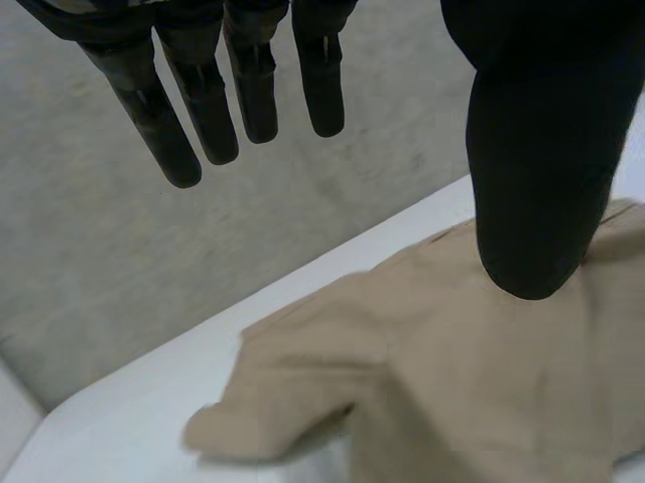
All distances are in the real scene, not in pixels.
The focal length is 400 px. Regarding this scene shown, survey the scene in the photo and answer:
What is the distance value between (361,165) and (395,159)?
0.07 metres

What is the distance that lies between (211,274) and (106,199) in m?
0.20

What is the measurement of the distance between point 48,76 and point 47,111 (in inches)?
1.92

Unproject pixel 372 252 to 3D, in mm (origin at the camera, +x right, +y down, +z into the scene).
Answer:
(81, 12, 660)

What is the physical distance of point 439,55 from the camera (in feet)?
2.40

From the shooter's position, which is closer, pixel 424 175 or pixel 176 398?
pixel 176 398

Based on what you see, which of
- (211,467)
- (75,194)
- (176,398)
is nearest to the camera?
(211,467)

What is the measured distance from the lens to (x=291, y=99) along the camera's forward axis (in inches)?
26.45

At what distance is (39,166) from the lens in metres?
0.59

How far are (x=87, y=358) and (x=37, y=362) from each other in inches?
2.81

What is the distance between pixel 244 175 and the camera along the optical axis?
2.206ft

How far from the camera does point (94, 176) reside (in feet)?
2.00

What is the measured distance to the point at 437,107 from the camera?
74.7cm

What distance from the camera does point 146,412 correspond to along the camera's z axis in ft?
1.60

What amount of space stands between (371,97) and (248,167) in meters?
0.26

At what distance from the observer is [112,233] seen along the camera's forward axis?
2.071 ft

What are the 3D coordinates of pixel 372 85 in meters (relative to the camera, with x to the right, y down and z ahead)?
(0.087, -0.287, 0.705)

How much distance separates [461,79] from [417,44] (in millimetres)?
109

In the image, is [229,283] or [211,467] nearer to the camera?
[211,467]

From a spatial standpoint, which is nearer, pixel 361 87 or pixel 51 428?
pixel 51 428

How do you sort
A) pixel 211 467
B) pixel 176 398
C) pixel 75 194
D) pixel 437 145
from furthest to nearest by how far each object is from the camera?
pixel 437 145
pixel 75 194
pixel 176 398
pixel 211 467

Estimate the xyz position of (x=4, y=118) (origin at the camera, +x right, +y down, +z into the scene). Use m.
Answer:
(-0.461, -0.183, 0.567)

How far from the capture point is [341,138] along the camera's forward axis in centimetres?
70.7
